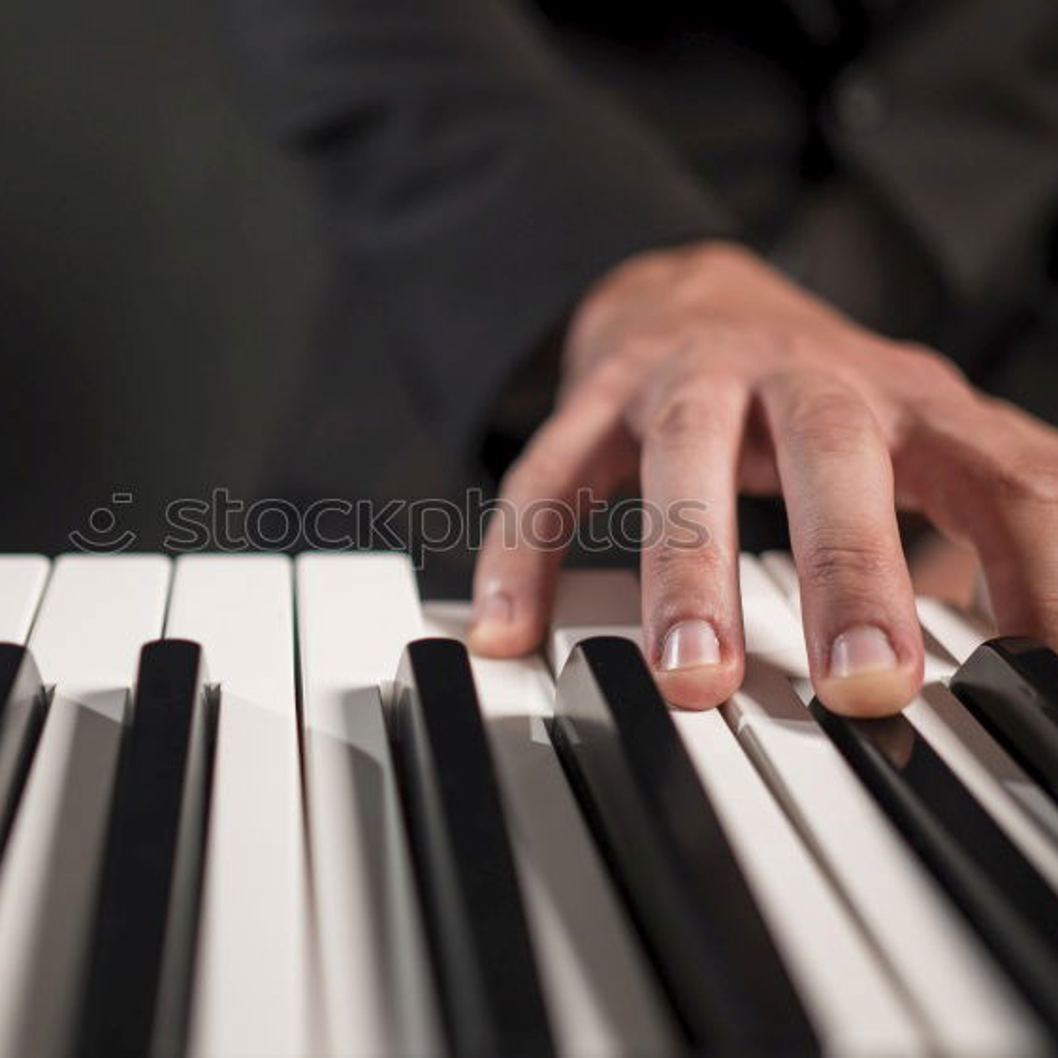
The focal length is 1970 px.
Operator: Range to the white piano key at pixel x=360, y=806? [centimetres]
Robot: Approx. 28.7 centimetres.
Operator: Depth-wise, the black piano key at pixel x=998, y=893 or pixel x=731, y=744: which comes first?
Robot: The black piano key at pixel x=998, y=893.
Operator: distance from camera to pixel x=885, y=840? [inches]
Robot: Approx. 10.8 inches.
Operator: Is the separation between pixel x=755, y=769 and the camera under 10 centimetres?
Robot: No.
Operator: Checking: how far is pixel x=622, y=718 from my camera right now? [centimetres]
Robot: Approx. 28.8 centimetres.
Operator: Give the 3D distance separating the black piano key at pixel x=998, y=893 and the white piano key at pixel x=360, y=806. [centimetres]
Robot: Approx. 8.9 centimetres.
